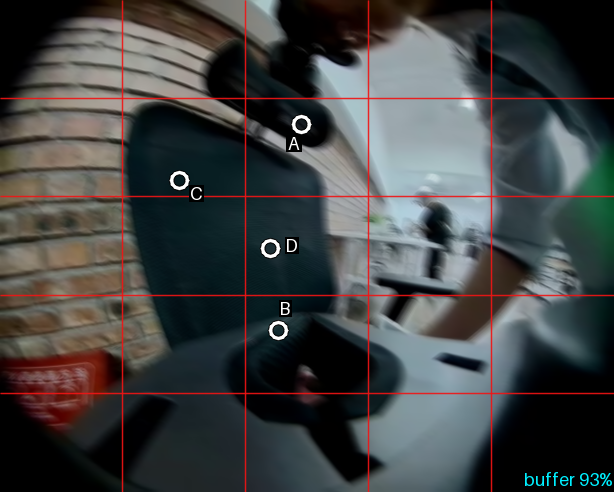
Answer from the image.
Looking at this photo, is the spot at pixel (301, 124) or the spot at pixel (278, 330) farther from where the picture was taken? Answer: The spot at pixel (301, 124).
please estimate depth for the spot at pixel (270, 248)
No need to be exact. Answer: Approximately 31 cm.
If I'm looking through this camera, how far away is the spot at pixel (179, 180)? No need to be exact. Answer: Approximately 17 cm.
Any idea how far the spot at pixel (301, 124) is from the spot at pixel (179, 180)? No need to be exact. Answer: Approximately 33 cm.
